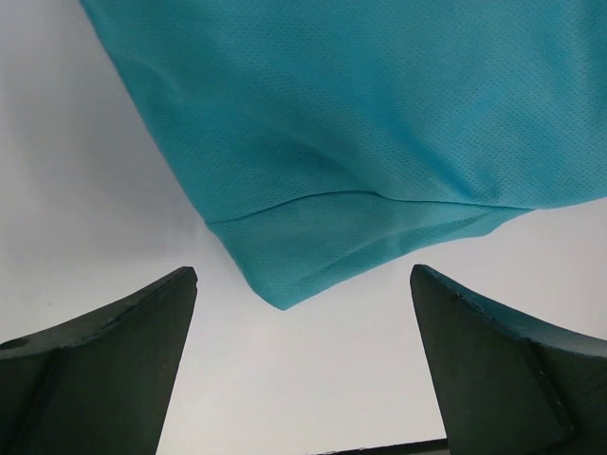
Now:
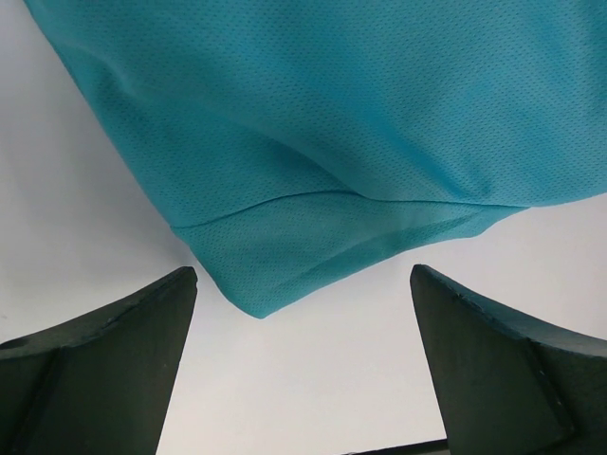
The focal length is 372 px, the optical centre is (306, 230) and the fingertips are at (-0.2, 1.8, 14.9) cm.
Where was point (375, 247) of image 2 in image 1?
[391, 245]
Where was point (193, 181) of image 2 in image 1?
[230, 180]
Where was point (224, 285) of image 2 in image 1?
[251, 278]
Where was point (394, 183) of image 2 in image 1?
[410, 184]
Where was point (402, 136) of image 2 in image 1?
[419, 142]
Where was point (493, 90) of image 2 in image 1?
[501, 101]
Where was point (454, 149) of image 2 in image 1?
[466, 154]
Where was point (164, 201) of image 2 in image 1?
[201, 198]
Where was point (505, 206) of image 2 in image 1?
[513, 207]
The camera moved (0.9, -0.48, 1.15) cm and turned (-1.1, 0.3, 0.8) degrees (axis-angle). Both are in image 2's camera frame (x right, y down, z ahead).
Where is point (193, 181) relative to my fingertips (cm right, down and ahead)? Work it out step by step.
Same point in image 1: (230, 180)
Lens distortion: small
Without the rotation = (230, 180) rotated by (1.1, -0.3, -0.8) degrees = (227, 174)
Parallax in x = 227 - 193 = 34 px
Pixels from centre = 227 - 306 = -79 px
Depth = (focal length · move right - pixels from centre · move ahead) / parallax = (372 · 0.9 - (-79) · 1.15) / 34 = (334.8 - (-90.85)) / 34 = 425.65 / 34 = 12.5 cm
Right of the camera = (x - centre x) · depth / focal length = (193 - 306) · 12.5 / 372 = -3.8 cm
Down from the camera = (y - centre y) · depth / focal length = (181 - 230) · 12.5 / 372 = -1.6 cm
From the fingertips = (right, down, depth) - fingertips = (-3.8, -1.6, 12.5) - (-0.2, 1.8, 14.9) = (-3.6, -3.4, -2.4) cm
Is that point where the fingertips would close? no
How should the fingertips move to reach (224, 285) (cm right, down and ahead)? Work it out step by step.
Same point in image 1: (251, 278)
Lens distortion: small
Without the rotation = (251, 278) rotated by (1.1, -0.3, -0.8) degrees = (250, 272)
Parallax in x = 250 - 224 = 26 px
Pixels from centre = 250 - 306 = -56 px
Depth = (focal length · move right - pixels from centre · move ahead) / parallax = (372 · 0.9 - (-56) · 1.15) / 26 = (334.8 - (-64.4)) / 26 = 399.2 / 26 = 15.4 cm
Right of the camera = (x - centre x) · depth / focal length = (224 - 306) · 15.4 / 372 = -3.4 cm
Down from the camera = (y - centre y) · depth / focal length = (285 - 230) · 15.4 / 372 = 2.3 cm
From the fingertips = (right, down, depth) - fingertips = (-3.4, 2.3, 15.4) - (-0.2, 1.8, 14.9) = (-3.2, 0.5, 0.5) cm
Is that point where the fingertips would close? maybe
